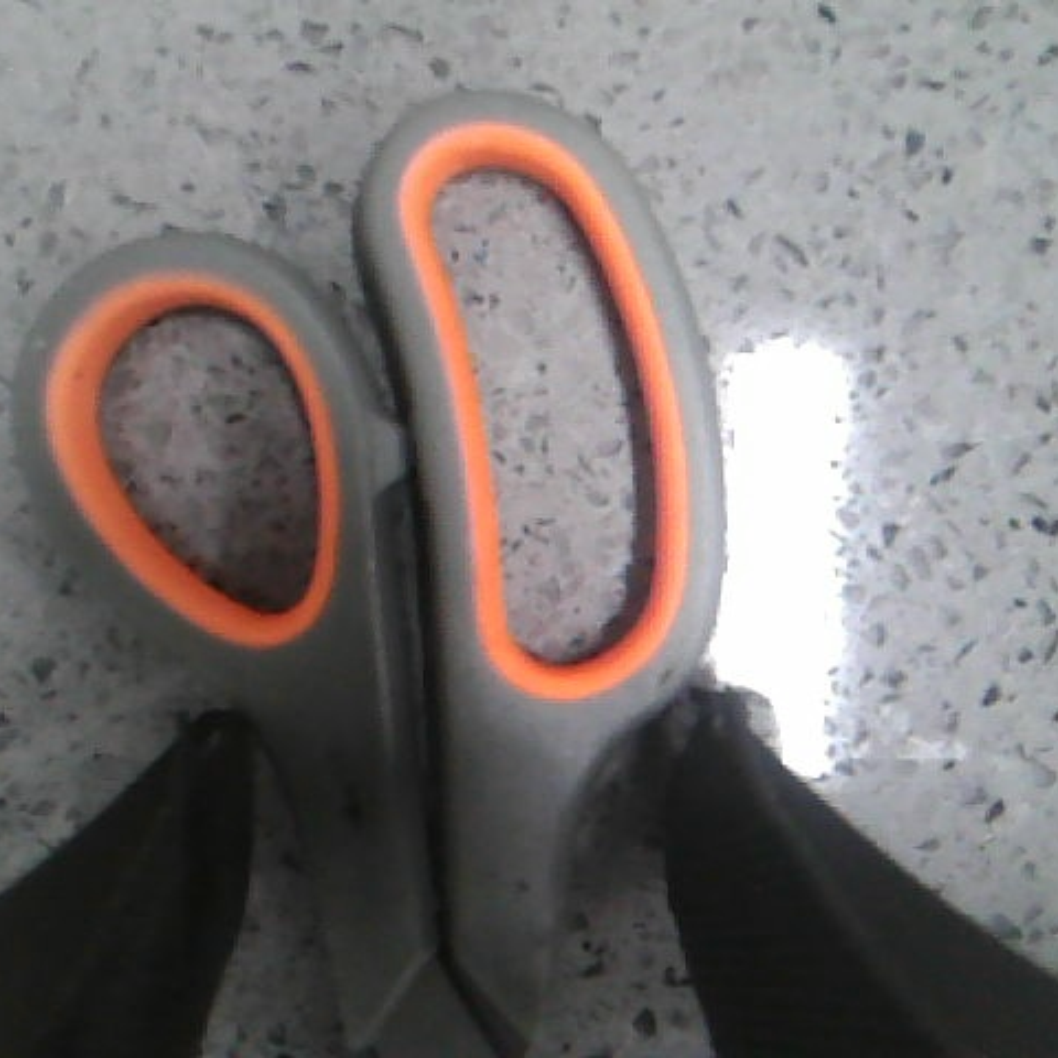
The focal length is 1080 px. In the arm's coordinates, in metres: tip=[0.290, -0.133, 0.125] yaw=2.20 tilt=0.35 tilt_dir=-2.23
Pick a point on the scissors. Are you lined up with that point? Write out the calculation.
Scissors: at (439, 750)
Where the gripper would land: (470, 787)
Error right in the picture ~ -0.003 m
Error up in the picture ~ 0.004 m
Picture right, in the arm's axes = (cos(yaw), sin(yaw)) = (cos(2.20), sin(2.20)) = (-0.589, 0.808)
Picture up, in the arm's axes = (-sin(yaw), cos(yaw)) = (-0.808, -0.589)
Move = error right * picture right + error up * picture up = -0.003 * (-0.589, 0.808) + 0.004 * (-0.808, -0.589) = (-0.001, -0.005) m
New position = tip + move = (0.290, -0.133) + (-0.001, -0.005) = (0.289, -0.138) m
Length of the move = sqrt((-0.001)**2 + (-0.005)**2) = 0.005 m
Lined up (within 0.02 m)? 0.005 < 0.02, so yes
